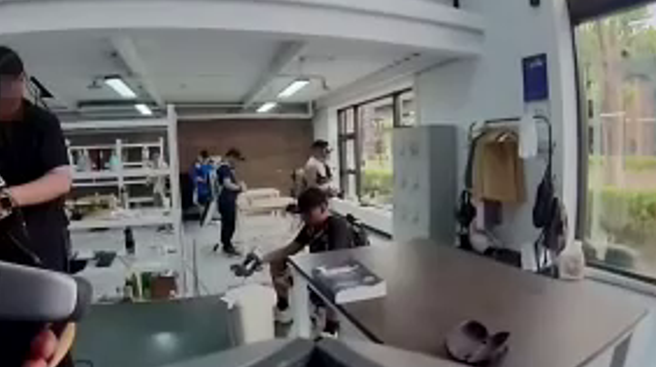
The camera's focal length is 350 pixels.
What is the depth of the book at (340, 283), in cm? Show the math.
Real span ≈ 23.0 cm
Opposite edges: (316, 287), (381, 278)
Apparent span = √((381 − 316)² + (287 − 278)²) = 66 px
Depth = focal length × real span ÷ apparent span = 350 × 23.0 ÷ 66 = 122.0 cm
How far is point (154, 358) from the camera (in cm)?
207.6
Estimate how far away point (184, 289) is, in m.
3.145
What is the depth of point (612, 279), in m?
2.616
